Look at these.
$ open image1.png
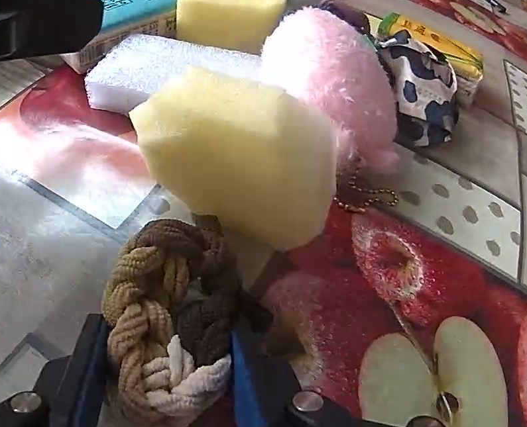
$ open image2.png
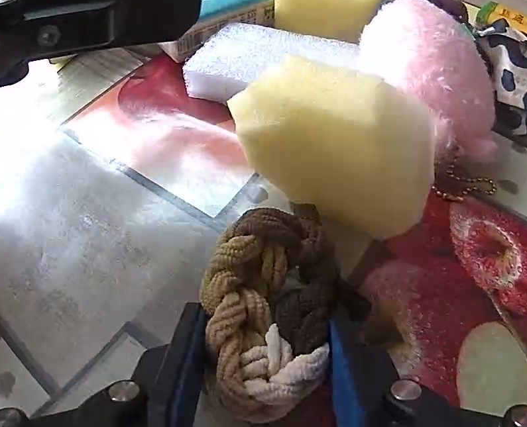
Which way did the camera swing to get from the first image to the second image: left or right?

Left.

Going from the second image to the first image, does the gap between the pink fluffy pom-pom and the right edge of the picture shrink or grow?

Grow.

